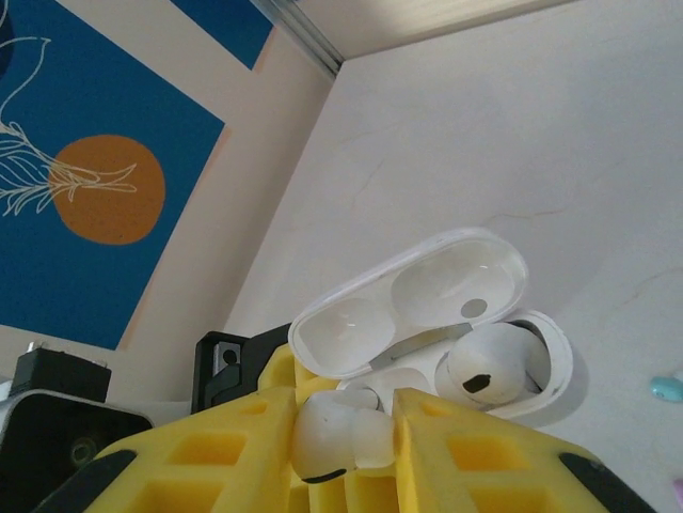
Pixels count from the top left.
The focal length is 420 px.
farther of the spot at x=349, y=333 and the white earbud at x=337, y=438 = the spot at x=349, y=333
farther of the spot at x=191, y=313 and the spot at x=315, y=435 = the spot at x=191, y=313
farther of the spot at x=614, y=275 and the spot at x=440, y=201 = the spot at x=440, y=201
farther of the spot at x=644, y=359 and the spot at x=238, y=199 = the spot at x=238, y=199
